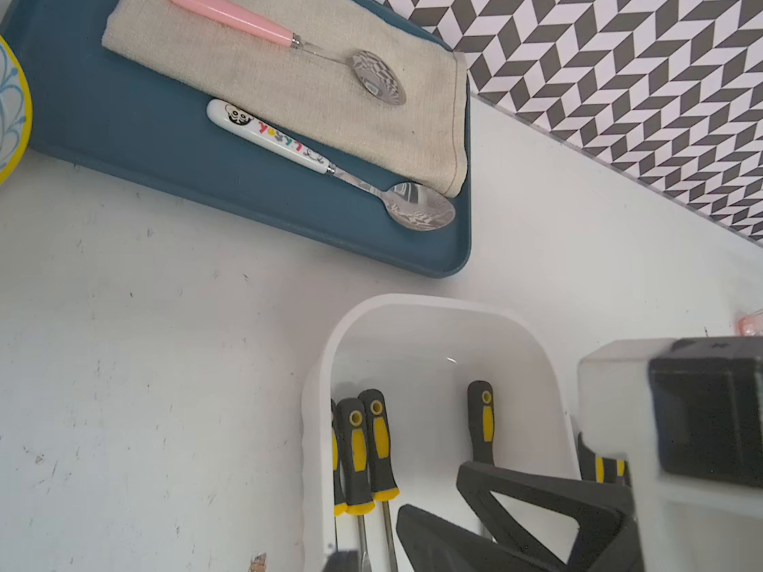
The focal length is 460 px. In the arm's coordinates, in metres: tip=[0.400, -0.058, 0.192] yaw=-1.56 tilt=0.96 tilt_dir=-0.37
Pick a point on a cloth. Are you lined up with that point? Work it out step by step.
Cloth: at (307, 93)
Going straight down, the gripper lands at: (194, 519)
Error right in the image ~ 0.045 m
Error up in the image ~ 0.279 m
Image right, in the arm's axes = (cos(yaw), sin(yaw)) = (cos(-1.56), sin(-1.56)) = (0.011, -1.000)
Image up, in the arm's axes = (-sin(yaw), cos(yaw)) = (1.000, 0.011)
Move = error right * image right + error up * image up = 0.045 * (0.011, -1.000) + 0.279 * (1.000, 0.011) = (0.279, -0.042) m
New position = tip + move = (0.400, -0.058) + (0.279, -0.042) = (0.679, -0.100) m
Length of the move = sqrt(0.279**2 + (-0.042)**2) = 0.282 m
Lined up (within 0.02 m)? 0.282 >= 0.02, so no
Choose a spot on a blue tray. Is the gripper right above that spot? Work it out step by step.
Blue tray: at (120, 119)
Going straight down, the gripper lands at: (194, 519)
Error right in the image ~ -0.075 m
Error up in the image ~ 0.219 m
Image right, in the arm's axes = (cos(yaw), sin(yaw)) = (cos(-1.56), sin(-1.56)) = (0.011, -1.000)
Image up, in the arm's axes = (-sin(yaw), cos(yaw)) = (1.000, 0.011)
Move = error right * image right + error up * image up = -0.075 * (0.011, -1.000) + 0.219 * (1.000, 0.011) = (0.218, 0.077) m
New position = tip + move = (0.400, -0.058) + (0.218, 0.077) = (0.618, 0.019) m
Length of the move = sqrt(0.218**2 + 0.077**2) = 0.231 m
Lined up (within 0.02 m)? 0.231 >= 0.02, so no
